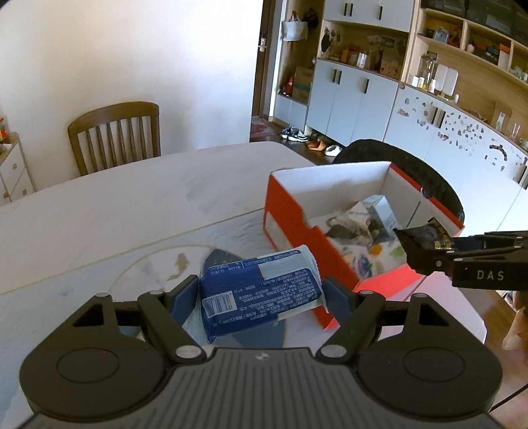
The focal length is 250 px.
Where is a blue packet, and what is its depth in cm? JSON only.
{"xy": [261, 292], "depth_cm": 13.6}
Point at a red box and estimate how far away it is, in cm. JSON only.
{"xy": [290, 228], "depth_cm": 33.4}
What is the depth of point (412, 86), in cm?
149.0
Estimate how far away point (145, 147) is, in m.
1.092
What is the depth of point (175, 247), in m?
0.376
